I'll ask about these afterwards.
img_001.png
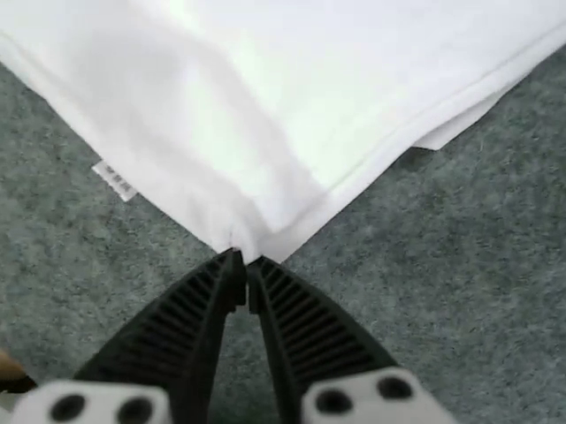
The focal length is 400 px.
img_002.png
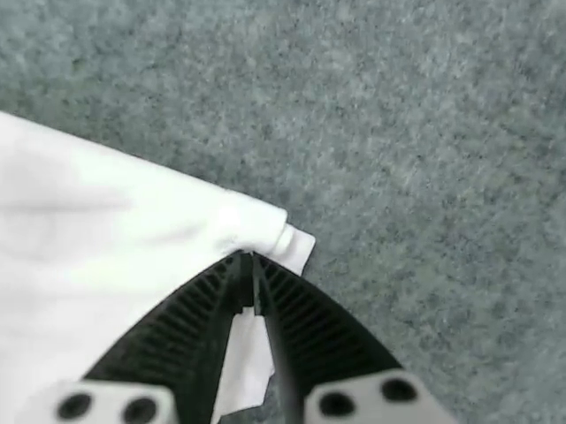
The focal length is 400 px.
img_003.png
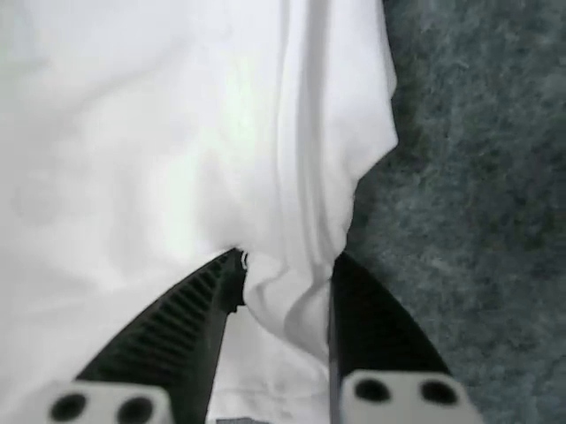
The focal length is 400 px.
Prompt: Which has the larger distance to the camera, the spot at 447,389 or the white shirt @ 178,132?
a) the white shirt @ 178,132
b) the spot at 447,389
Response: a) the white shirt @ 178,132

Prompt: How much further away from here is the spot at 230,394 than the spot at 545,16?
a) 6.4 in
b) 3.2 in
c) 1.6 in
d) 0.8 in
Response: c) 1.6 in

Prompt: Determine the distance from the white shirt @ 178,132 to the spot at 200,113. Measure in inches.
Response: 0.3 in.

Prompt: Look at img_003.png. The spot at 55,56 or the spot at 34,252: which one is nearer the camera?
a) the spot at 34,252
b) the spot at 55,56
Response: b) the spot at 55,56

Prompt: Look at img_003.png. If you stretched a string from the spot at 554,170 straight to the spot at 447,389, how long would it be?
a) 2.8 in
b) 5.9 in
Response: a) 2.8 in

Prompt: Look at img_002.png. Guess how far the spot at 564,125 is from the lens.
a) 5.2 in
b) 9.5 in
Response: a) 5.2 in

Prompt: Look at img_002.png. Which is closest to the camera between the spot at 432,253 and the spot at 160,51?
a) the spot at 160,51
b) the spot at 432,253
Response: a) the spot at 160,51

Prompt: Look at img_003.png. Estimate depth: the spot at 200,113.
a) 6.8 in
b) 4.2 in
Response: b) 4.2 in

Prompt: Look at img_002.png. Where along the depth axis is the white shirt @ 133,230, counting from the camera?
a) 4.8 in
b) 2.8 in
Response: a) 4.8 in

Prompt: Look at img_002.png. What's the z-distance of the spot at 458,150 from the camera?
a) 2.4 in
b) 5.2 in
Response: b) 5.2 in

